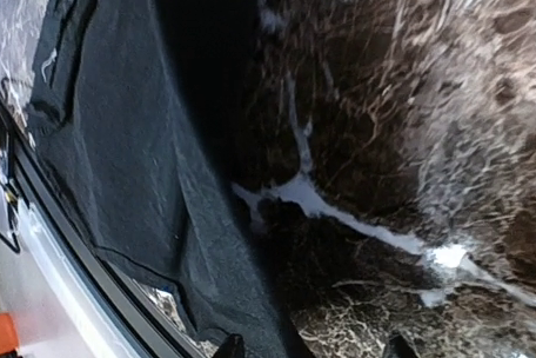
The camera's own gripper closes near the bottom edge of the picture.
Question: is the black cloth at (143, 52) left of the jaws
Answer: yes

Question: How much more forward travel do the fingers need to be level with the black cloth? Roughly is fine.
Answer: 13 cm more.

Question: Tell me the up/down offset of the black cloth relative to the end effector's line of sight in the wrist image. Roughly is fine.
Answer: Target offset 5 cm up.

